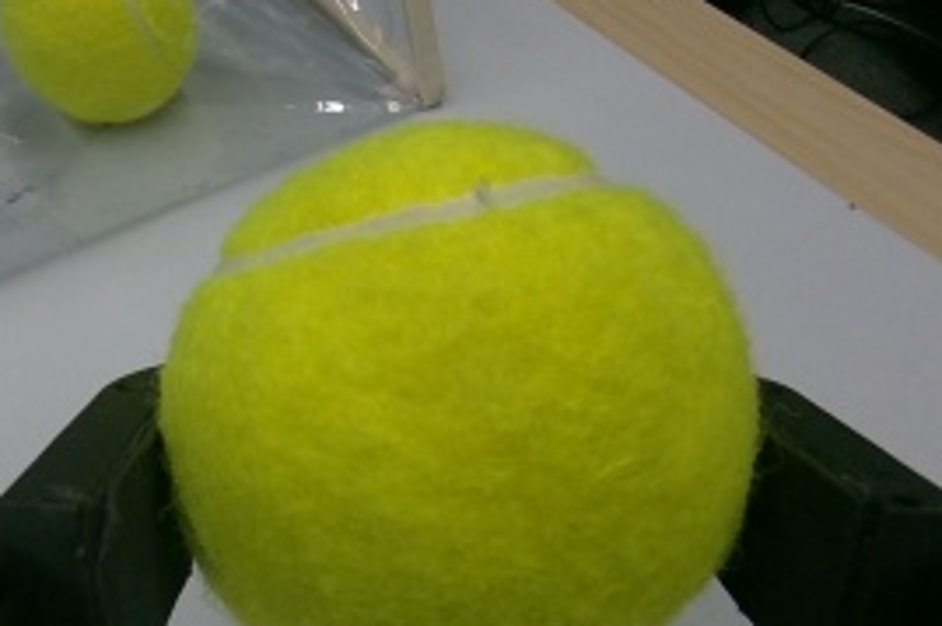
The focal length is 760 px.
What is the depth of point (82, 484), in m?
0.070
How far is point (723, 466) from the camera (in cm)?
7.1
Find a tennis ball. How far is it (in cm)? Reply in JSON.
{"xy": [463, 414], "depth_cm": 6.3}
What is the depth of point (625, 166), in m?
0.288
